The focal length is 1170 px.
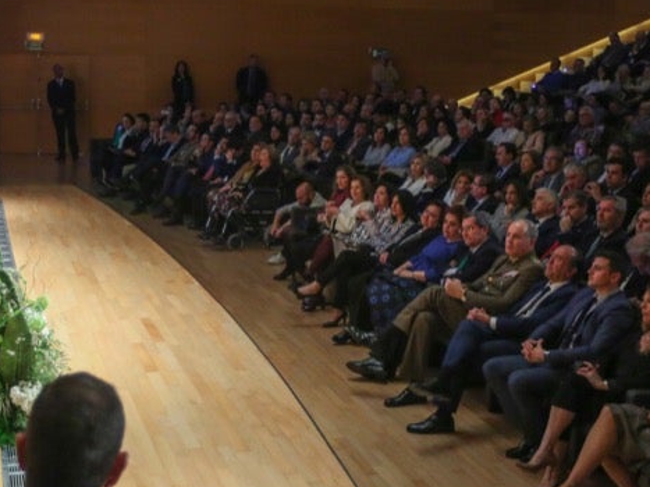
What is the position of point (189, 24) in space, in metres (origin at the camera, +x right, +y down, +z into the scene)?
(-1.92, -3.12, 16.52)

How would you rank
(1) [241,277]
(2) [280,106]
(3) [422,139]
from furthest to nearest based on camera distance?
(2) [280,106]
(3) [422,139]
(1) [241,277]

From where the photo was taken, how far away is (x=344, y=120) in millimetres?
13110

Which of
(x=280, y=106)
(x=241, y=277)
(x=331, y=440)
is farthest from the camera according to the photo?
(x=280, y=106)

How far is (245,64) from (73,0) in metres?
2.59

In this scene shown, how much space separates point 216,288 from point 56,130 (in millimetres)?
8337

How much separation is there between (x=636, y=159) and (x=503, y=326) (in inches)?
159

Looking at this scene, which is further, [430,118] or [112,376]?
[430,118]

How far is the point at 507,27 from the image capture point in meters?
17.2

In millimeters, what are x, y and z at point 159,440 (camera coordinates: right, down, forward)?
(-742, 880, 5233)

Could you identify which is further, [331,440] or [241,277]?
[241,277]

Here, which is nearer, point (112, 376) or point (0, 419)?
point (0, 419)

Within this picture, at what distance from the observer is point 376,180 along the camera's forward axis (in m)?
10.1

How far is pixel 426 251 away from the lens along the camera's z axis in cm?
716

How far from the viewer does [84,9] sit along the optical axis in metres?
16.2

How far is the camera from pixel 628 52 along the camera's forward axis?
49.9ft

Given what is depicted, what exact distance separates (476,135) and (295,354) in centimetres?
549

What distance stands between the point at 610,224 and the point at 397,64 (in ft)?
35.8

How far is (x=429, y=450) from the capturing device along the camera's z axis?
18.4ft

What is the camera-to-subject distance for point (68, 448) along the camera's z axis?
6.04ft

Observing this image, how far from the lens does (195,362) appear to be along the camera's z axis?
645 cm

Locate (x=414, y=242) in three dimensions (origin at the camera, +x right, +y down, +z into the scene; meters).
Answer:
(0.56, -0.01, 7.51)

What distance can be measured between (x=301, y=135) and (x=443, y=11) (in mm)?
5876
